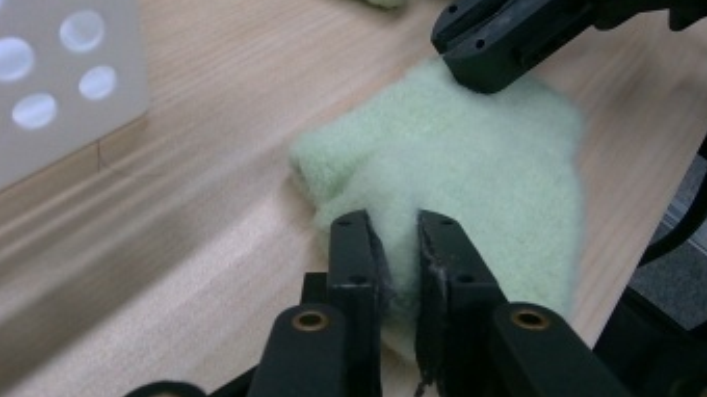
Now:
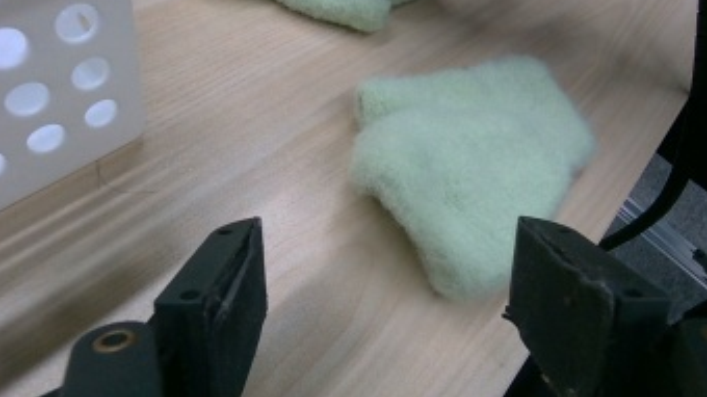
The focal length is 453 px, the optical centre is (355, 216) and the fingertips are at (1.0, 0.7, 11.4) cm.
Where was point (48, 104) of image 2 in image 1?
[35, 70]
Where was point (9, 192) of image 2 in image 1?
out of view
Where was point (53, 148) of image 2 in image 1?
[44, 124]
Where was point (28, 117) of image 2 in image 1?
[10, 83]
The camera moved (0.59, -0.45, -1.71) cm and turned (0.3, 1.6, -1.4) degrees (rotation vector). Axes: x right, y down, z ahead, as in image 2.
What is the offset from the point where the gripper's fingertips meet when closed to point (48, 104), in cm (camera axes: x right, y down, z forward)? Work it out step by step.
In image 1: (35, 70)
Lens distortion: small
Corrected for the turn = (35, 70) rotated by (-0.3, -1.6, 1.4) degrees = (20, 62)
Shift in y = 62 - 104 = -42 px
Pixels from centre = 62 - 216 = -154 px
Depth = (focal length * move down - pixels from centre * move ahead) / shift = (453 * (-0.45) - (-154) * (-1.71)) / (-42) = (-203.85 - 263.34) / (-42) = -467.19 / (-42) = 11.1 cm
Right of the camera = (x - centre x) * depth / focal length = (48 - 355) * 11.1 / 453 = -7.5 cm
Down from the camera = (y - centre y) * depth / focal length = (104 - 216) * 11.1 / 453 = -2.7 cm
From the fingertips = (right, down, depth) - fingertips = (-7.5, -2.7, 11.1) - (1.0, 0.7, 11.4) = (-8.5, -3.4, -0.3) cm
Between the fingers? no
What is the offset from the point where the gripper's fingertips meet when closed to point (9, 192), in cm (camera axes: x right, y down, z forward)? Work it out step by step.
In image 1: out of view, so can't triangulate
Depth by eye: about 11.9 cm
Right of the camera = (x - centre x) * depth / focal length = (9 - 355) * 11.9 / 453 = -9.1 cm
Down from the camera = (y - centre y) * depth / focal length = (192 - 216) * 11.9 / 453 = -0.6 cm
From the fingertips = (right, down, depth) - fingertips = (-9.1, -0.6, 11.9) - (1.0, 0.7, 11.4) = (-10.1, -1.3, 0.5) cm
Between the fingers? no
